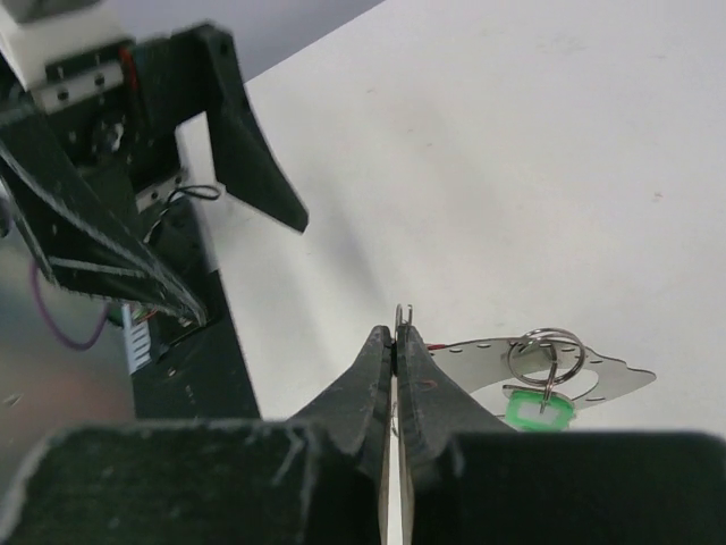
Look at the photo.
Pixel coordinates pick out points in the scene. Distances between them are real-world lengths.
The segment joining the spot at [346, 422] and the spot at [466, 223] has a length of 0.414 m.
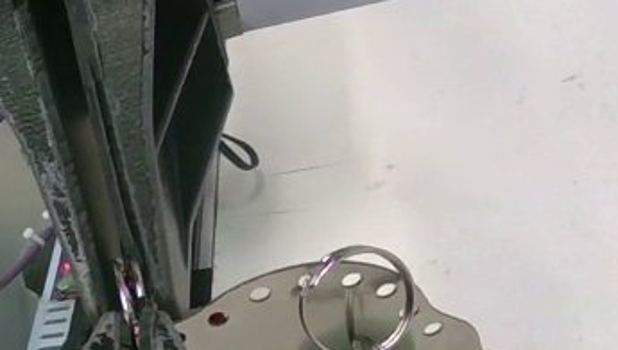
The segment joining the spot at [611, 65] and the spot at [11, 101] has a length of 0.548 m.
